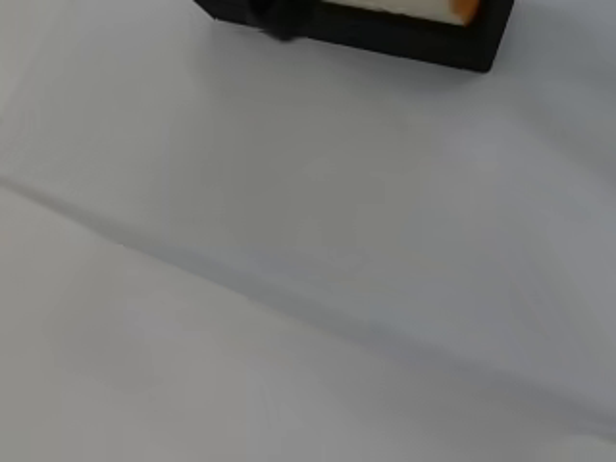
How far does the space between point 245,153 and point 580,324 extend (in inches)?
6.89

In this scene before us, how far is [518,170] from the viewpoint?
0.261m

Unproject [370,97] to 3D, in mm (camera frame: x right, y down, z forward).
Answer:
(30, -67, 292)

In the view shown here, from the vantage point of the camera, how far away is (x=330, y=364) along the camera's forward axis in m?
0.261

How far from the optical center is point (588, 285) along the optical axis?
0.786 ft

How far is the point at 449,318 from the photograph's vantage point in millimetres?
251

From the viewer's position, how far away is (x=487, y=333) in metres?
0.245

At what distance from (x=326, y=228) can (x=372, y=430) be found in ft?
0.305

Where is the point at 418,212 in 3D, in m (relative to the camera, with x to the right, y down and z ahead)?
(0.050, -0.008, 0.269)

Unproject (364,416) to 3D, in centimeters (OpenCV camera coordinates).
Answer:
(2.3, 7.9, 25.0)

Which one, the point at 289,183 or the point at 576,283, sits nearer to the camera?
the point at 576,283

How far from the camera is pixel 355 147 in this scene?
28.7 cm

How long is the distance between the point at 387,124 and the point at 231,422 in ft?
0.519

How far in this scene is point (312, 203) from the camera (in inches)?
11.20

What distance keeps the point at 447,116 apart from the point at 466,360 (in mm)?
114

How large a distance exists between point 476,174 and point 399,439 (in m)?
0.121

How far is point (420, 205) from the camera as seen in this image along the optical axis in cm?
26.9

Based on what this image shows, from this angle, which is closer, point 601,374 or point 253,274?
point 601,374

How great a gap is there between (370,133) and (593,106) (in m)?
0.099

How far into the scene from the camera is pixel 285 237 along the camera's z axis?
28.3cm
